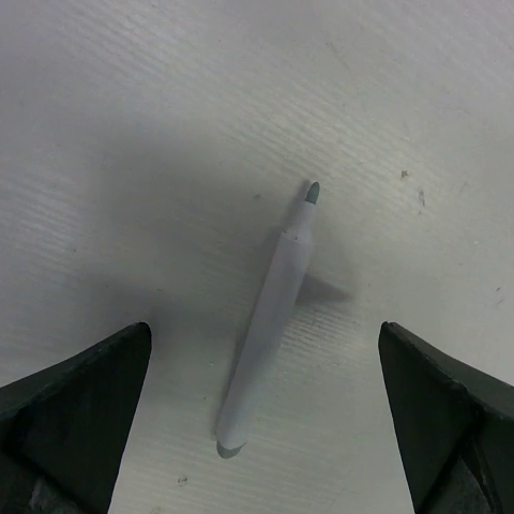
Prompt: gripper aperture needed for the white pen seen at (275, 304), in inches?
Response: 0.5 inches

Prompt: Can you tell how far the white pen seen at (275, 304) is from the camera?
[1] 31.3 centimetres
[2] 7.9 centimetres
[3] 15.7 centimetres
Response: 3

